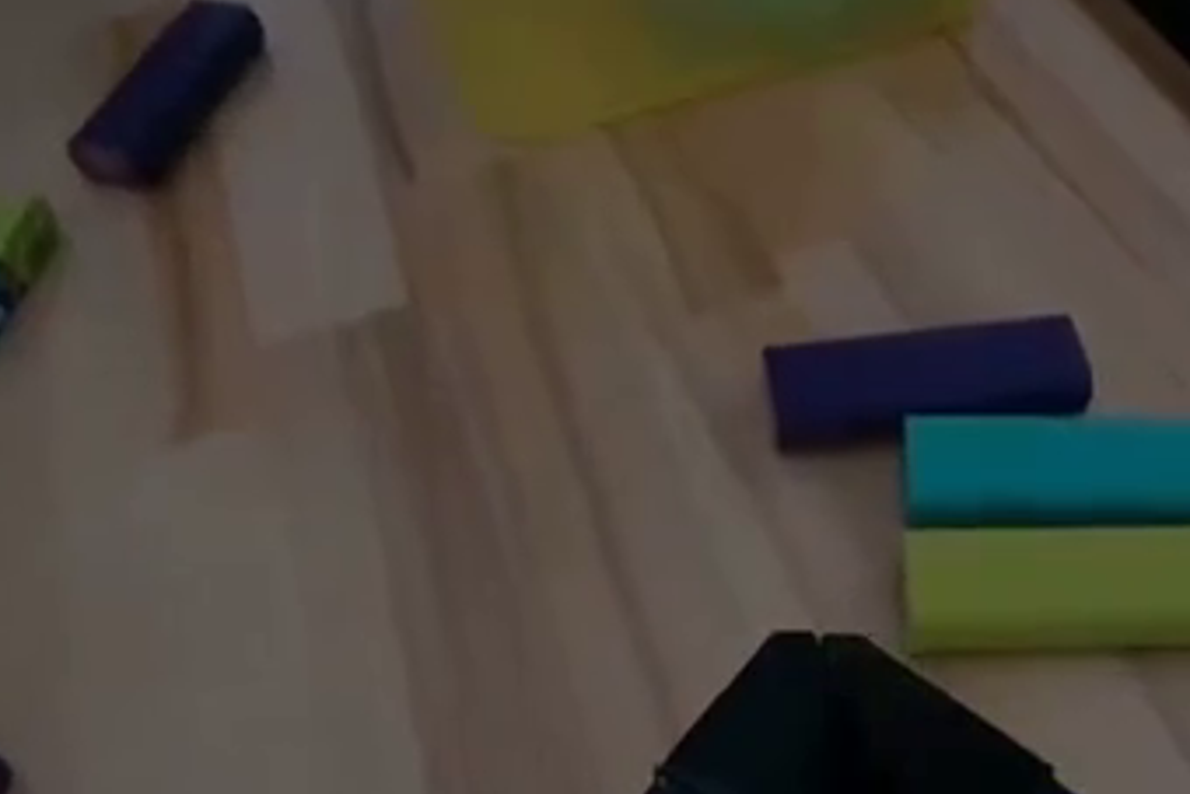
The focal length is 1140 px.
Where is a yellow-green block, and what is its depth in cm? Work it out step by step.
Location: (1100, 585)
Edge pixels: (1089, 531), (1090, 650)
Size in the image = √((1090 − 1089)² + (650 − 531)²) = 119 px
Actual size ≈ 2.5 cm
Depth = focal length × actual size / size in the image = 1140 × 2.5 / 119 = 23.9 cm
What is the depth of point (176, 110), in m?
0.34
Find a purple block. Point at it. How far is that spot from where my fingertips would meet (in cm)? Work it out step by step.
Where the fingertips would meet: at (820, 685), depth ≈ 10.9 cm
Purple block: at (999, 365), depth ≈ 26.7 cm
Forward = object depth − fingertip depth = 26.7 − 10.9 = 15.8 cm
Right of the fingertips ≈ 5.7 cm
Down from the fingertips ≈ -4.8 cm
Straight-line distance = √(forward² + right² + down²) = √(15.8² + 5.7² + (-4.8)²) = 17.5 cm
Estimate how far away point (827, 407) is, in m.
0.26
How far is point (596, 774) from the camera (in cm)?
22.6
